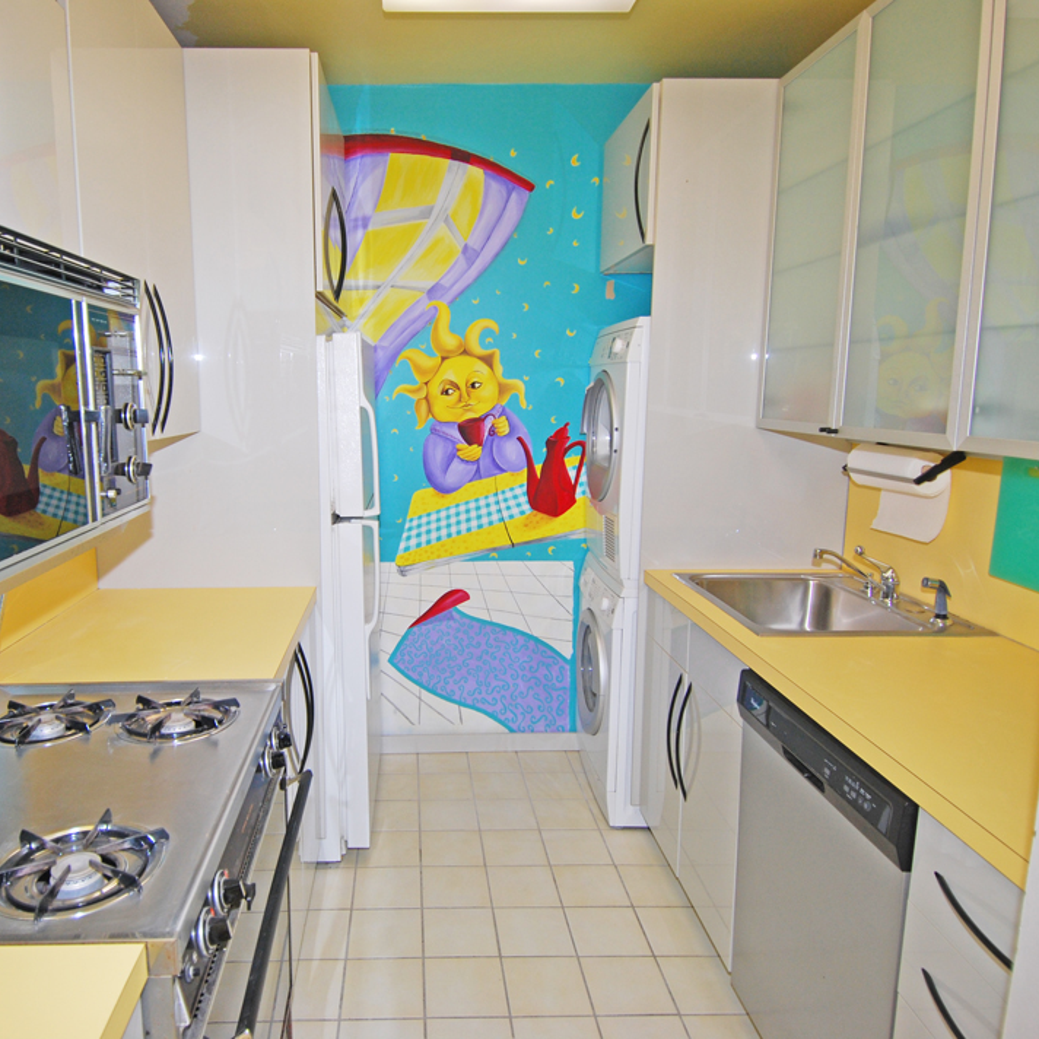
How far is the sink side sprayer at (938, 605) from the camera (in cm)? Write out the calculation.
Endpoints: (927, 577), (943, 623)
True size: about 11.8 cm
Size in pixels = sqrt((943 - 927)^2 + (623 - 577)^2) = 49 px
Focal length: about 780 px
Depth = focal length * true size / size in pixels = 780 * 11.8 / 49 = 187.8 cm
